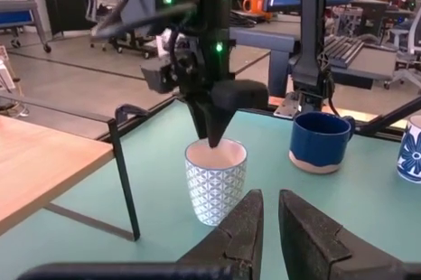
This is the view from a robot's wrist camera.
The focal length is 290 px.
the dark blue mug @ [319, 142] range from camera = 0.52 meters
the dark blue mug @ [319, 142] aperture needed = 0.10 meters
